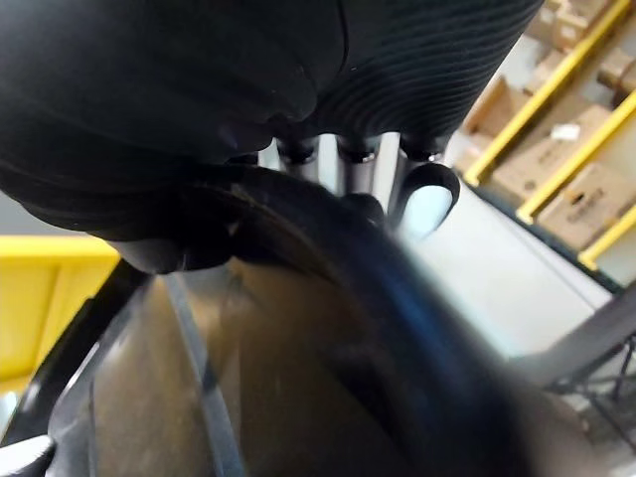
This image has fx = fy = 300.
> What's the distance from my viewpoint to point x=176, y=168? Round it.
I'd say 0.07 m.
> I wonder if point x=328, y=208 is further away from the camera than point x=109, y=309. Yes or no?
no
> what is distance of point x=320, y=344 to the camera
Round it.
The camera is 0.07 m from point x=320, y=344.
> Looking at this photo, what's the depth of point x=360, y=63? Round it.
It's roughly 0.06 m from the lens.
> Please compute the straight-line distance between point x=320, y=344 and point x=322, y=188. Round it.
It's about 0.03 m.
> What's the distance from my viewpoint to point x=322, y=188? Round it.
Looks like 0.07 m.
> How far back from the lens is point x=313, y=291? Round it.
Depth: 0.07 m.
